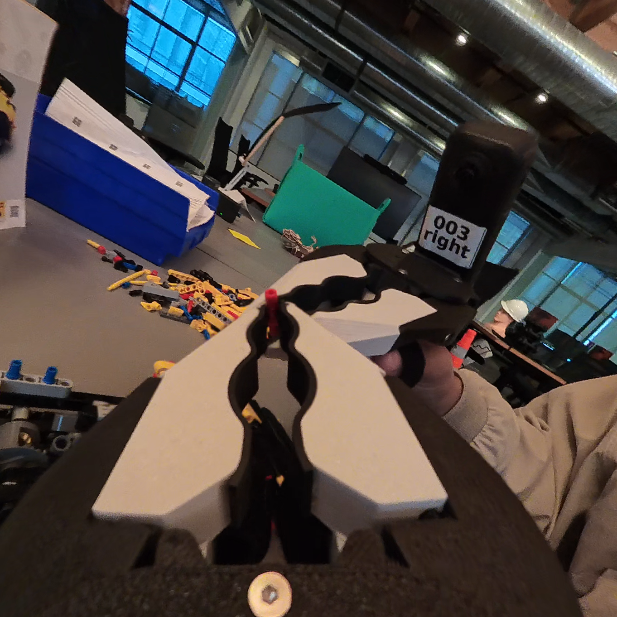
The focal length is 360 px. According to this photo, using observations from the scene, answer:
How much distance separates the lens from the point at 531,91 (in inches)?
174.72

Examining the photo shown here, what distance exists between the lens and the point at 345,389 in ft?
0.299

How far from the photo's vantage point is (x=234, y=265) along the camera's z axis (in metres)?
0.709

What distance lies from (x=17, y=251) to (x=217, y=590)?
1.317 ft

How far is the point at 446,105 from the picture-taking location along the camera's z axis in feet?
16.519

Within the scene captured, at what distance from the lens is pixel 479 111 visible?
476.4cm

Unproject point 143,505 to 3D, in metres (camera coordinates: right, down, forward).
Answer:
(-0.030, 0.035, 0.059)

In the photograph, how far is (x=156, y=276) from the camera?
1.442 ft

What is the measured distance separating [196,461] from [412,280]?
7.04 inches

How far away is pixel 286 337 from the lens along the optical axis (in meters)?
0.125

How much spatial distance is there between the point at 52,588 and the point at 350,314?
0.140 metres

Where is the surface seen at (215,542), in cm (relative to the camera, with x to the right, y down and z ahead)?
(-5.2, 13.0, 18.5)

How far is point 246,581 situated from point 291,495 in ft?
0.631

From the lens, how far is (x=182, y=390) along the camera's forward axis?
8.7 centimetres

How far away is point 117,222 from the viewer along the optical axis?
1.529ft

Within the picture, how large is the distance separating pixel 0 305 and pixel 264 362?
0.251 meters

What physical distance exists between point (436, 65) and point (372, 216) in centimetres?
417.7

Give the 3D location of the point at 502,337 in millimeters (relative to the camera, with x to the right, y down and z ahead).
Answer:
(1722, 291, 3457)
